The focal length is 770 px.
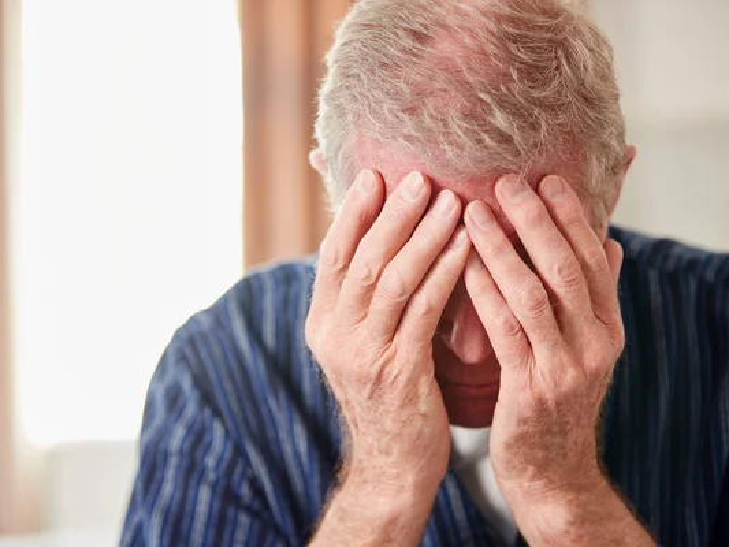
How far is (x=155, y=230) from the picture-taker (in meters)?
2.33

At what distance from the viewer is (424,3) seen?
2.68 feet

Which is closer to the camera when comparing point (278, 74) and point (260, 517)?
point (260, 517)

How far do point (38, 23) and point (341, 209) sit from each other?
1955 millimetres

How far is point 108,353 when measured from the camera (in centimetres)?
235

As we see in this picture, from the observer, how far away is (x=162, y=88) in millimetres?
2335

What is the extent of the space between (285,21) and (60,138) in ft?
2.51

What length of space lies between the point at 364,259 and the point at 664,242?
0.56m

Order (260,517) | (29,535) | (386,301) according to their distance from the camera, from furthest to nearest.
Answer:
1. (29,535)
2. (260,517)
3. (386,301)

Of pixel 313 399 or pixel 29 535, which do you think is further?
pixel 29 535

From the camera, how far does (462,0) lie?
2.65ft

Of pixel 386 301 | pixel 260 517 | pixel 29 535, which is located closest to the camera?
pixel 386 301

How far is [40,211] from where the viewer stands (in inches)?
91.8

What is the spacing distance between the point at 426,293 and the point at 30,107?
1.97 meters

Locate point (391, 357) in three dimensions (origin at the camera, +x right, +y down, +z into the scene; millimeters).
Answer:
(28, 86, 788)

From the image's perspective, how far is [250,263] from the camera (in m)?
2.27

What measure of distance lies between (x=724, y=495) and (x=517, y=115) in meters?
0.59

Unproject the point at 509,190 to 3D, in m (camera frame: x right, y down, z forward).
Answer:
(0.14, -0.08, 0.73)

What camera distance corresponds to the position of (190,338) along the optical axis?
104cm

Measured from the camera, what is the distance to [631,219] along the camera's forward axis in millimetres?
2335

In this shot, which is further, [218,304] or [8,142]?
[8,142]

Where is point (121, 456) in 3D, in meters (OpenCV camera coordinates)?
(-0.72, 0.54, 2.28)

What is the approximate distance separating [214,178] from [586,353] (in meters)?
1.73
